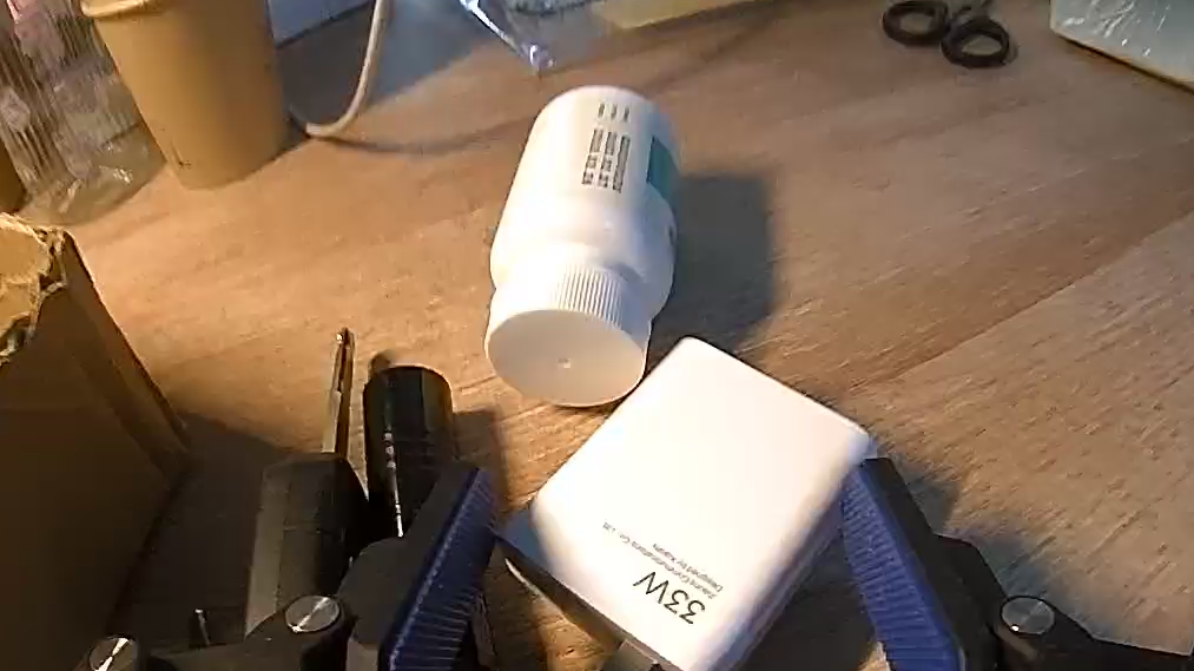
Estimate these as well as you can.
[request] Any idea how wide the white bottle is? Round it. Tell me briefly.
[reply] Maybe 4 centimeters.
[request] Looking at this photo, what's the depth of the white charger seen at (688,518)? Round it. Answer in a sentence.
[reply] The white charger seen at (688,518) sits about 11 centimeters away.
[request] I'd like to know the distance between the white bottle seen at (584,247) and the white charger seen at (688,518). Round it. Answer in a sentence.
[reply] That's roughly 6 centimeters.
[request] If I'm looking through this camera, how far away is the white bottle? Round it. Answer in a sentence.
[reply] The depth is 15 centimeters.
